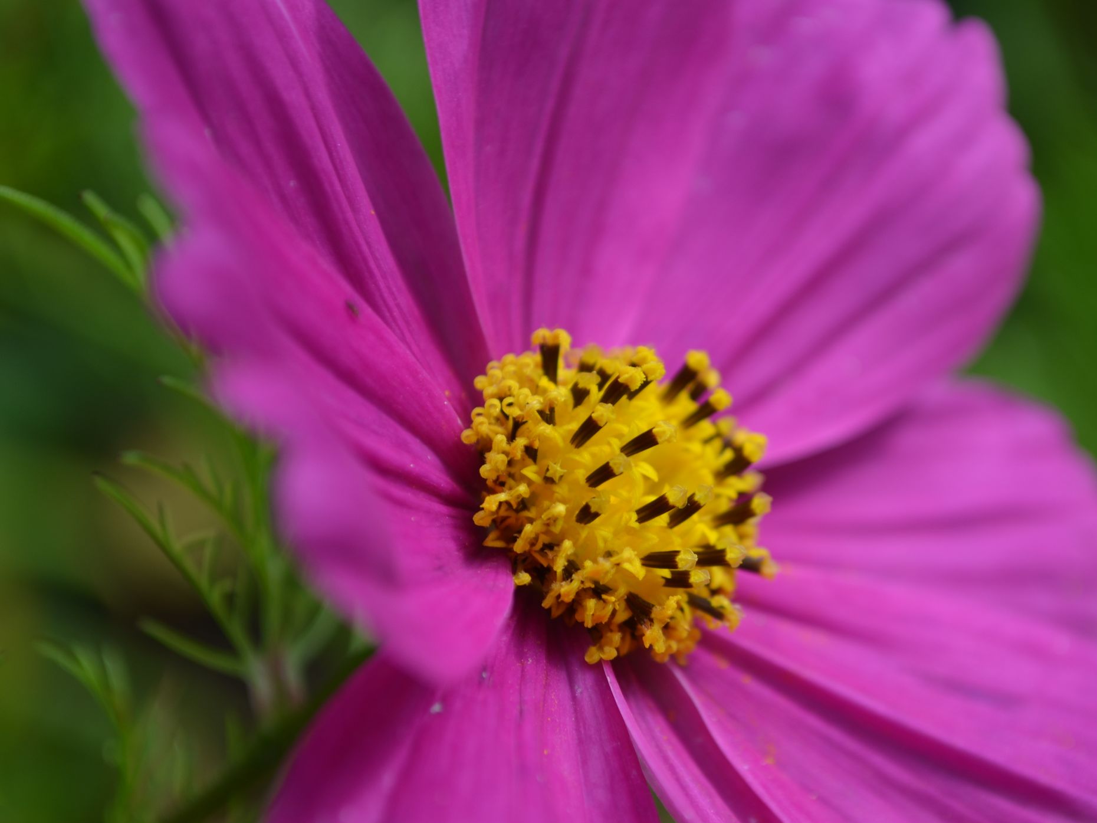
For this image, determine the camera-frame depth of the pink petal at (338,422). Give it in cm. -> 7
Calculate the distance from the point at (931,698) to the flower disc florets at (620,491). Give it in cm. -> 2
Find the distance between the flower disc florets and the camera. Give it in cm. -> 8
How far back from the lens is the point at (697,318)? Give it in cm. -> 10
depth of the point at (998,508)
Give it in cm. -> 10
